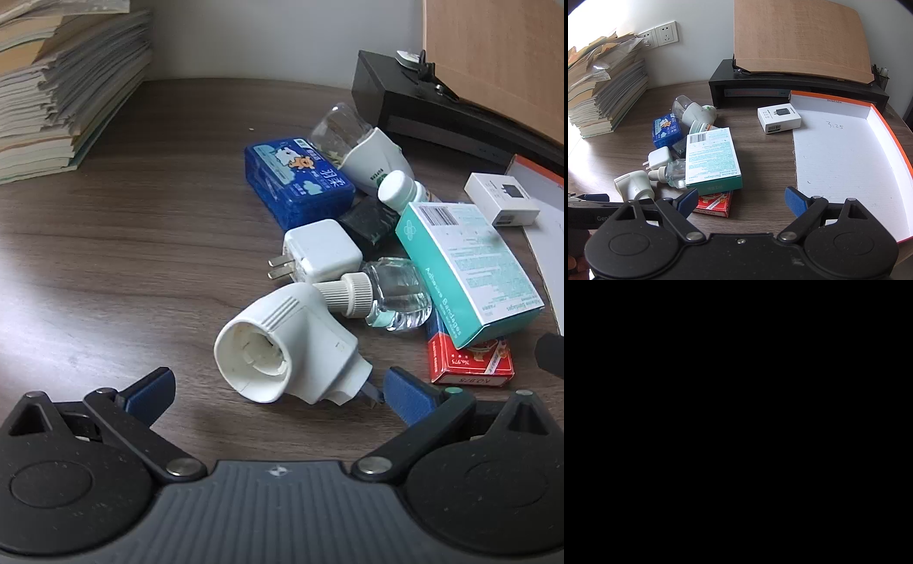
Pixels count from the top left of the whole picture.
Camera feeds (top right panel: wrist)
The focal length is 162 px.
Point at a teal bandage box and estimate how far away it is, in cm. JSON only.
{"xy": [711, 159], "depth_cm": 20.7}
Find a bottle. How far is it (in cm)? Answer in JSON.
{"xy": [695, 112], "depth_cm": 29.0}
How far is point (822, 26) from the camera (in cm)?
29.0
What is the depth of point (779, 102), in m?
0.39
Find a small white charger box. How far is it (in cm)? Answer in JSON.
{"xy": [779, 120], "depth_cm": 29.5}
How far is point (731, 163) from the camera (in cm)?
20.1
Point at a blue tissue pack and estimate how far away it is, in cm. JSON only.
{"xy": [667, 131], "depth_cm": 28.7}
